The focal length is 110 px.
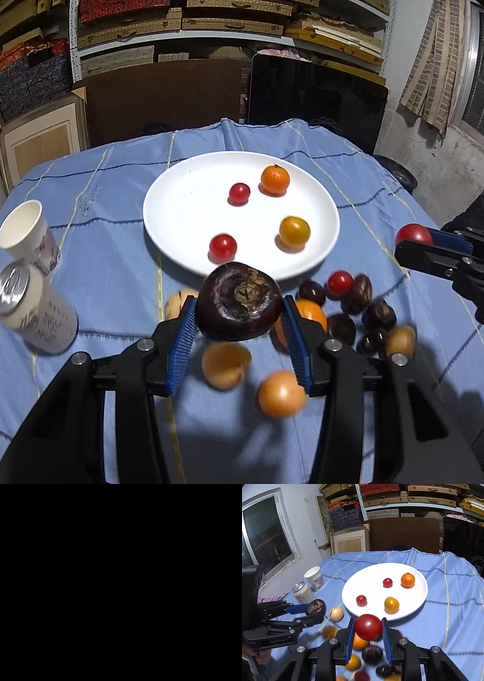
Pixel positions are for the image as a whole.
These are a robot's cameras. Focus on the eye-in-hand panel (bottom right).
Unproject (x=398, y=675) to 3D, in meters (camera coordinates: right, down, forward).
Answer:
(0.059, 0.156, 0.129)

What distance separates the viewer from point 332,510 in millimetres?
1393

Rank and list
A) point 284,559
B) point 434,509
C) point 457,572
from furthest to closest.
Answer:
point 284,559
point 434,509
point 457,572

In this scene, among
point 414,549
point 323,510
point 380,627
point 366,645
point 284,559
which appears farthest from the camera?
point 323,510

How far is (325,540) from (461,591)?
5.676ft

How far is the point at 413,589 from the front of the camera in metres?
0.31

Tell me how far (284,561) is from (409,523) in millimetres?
1565

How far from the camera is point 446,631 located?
18.0 centimetres

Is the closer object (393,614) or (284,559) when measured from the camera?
(393,614)

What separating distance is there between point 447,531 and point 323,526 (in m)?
1.62

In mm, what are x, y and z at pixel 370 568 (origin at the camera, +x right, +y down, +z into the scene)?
(30, -52, 420)

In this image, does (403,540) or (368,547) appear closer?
(403,540)

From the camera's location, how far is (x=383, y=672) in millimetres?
140

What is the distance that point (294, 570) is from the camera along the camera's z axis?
1.25 meters

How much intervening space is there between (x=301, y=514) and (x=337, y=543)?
72.0 cm

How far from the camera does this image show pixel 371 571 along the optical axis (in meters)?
0.42

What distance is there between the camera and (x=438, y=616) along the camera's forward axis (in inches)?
8.63

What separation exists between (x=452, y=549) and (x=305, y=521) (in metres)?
1.81

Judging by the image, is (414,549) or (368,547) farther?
(368,547)

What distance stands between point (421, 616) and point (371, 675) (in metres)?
0.18

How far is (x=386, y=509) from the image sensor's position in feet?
3.51

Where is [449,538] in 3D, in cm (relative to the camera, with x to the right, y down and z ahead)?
(84.8, -47.0, 78.0)

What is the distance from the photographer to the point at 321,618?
0.17 meters
